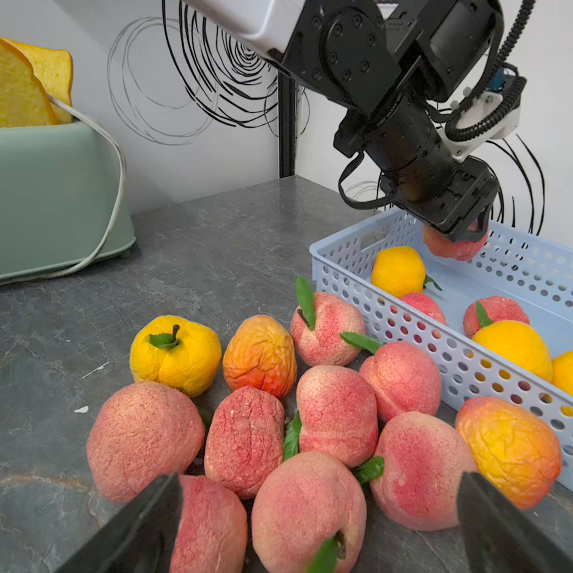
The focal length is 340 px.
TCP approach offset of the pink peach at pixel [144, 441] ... 88 millimeters
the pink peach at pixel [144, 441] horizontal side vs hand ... left
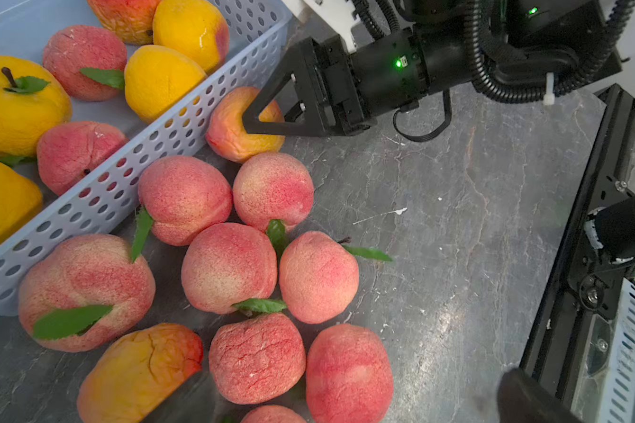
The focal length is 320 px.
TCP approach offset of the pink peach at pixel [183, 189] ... 157 millimeters
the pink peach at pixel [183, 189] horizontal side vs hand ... left
